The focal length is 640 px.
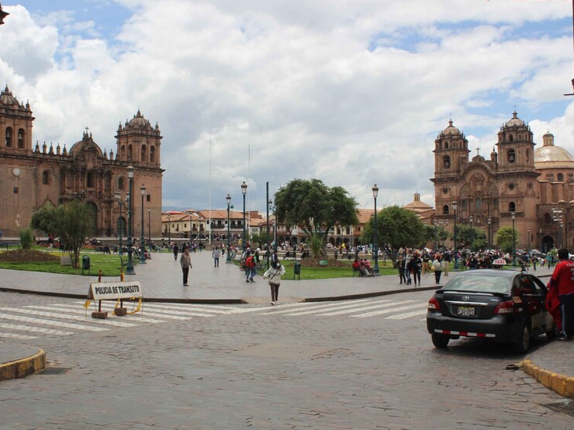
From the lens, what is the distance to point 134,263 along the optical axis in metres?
40.5

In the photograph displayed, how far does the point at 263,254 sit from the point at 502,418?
5476cm

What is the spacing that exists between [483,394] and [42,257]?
33724 mm

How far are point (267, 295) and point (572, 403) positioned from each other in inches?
574

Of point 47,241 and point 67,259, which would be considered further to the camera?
point 47,241

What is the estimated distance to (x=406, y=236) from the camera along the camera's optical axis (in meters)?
53.9

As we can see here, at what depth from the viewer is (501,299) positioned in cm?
1038

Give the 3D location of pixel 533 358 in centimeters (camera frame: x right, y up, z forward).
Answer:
(358, -209, 937)

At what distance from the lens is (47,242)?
2654 inches

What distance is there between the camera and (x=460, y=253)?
207ft

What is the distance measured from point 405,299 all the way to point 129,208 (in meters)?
16.9

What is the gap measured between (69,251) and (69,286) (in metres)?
12.7

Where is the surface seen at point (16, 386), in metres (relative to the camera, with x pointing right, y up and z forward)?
(-3.38, -2.14, 7.90)

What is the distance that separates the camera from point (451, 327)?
10.5m

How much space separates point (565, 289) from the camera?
11375 millimetres

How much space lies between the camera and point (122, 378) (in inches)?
330

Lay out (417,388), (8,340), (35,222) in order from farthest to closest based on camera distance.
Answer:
(35,222) > (8,340) > (417,388)

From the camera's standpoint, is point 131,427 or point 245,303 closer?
point 131,427

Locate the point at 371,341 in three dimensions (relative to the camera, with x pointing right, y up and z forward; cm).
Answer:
(155, -233, 1175)

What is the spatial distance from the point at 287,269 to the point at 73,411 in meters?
34.6

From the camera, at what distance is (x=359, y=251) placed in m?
73.8

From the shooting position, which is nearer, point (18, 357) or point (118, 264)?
point (18, 357)

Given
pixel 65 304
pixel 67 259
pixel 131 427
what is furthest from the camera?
pixel 67 259
